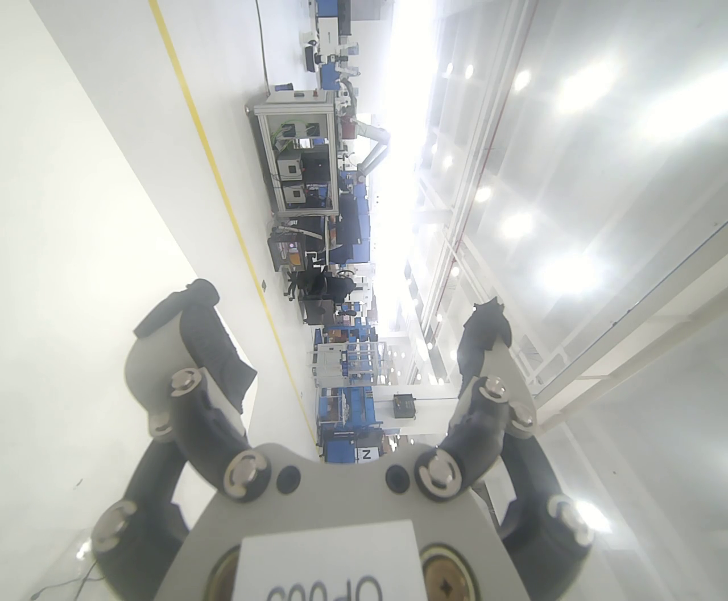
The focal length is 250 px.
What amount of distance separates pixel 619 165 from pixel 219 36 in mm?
4363

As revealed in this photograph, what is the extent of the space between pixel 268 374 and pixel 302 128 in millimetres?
2832

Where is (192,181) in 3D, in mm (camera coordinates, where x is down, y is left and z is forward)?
(-786, 1062, 1710)

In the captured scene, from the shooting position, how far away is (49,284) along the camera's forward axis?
286mm

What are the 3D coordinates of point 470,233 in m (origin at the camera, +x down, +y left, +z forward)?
(-1.507, -2.775, 5.841)

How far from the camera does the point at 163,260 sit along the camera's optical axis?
1.532 feet

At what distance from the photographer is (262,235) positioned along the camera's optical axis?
295.6 cm

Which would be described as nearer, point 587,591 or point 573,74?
point 573,74

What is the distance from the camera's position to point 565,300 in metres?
3.914

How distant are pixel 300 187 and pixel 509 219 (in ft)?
12.668

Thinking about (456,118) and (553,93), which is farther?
(456,118)

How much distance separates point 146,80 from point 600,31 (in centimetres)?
482.4

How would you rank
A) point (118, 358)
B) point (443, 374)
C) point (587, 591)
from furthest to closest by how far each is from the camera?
point (443, 374), point (587, 591), point (118, 358)

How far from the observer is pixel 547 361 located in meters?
4.560

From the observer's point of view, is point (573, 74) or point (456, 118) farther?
point (456, 118)

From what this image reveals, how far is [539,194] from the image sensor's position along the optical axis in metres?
4.034

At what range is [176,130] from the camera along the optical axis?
1558mm

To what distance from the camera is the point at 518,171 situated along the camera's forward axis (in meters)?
4.358

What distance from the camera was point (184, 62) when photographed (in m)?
1.659

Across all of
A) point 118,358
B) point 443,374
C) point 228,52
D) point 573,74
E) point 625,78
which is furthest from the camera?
point 443,374

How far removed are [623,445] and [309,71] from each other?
8233 millimetres

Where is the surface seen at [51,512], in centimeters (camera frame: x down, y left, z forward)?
(23.7, 33.1, 28.1)

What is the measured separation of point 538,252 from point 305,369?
465.9 centimetres
